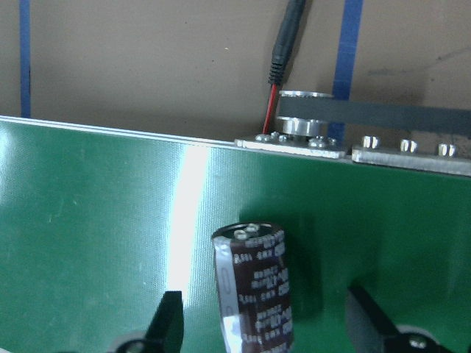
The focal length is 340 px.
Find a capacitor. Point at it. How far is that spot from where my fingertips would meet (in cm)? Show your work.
Where the fingertips would meet: pixel (262, 302), depth ≈ 16.0 cm
Capacitor: pixel (254, 287), depth ≈ 13.0 cm
Ahead = object depth - fingertip depth = 13.0 - 16.0 = -3.0 cm
Right of the fingertips ≈ -0.5 cm
Down from the fingertips ≈ -1.7 cm
Total distance = √(ahead² + right² + down²) = √((-3.0)² + (-0.5)² + (-1.7)²) = 3.5 cm
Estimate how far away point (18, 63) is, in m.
0.272
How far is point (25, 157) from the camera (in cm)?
19.8
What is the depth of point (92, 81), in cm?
25.3
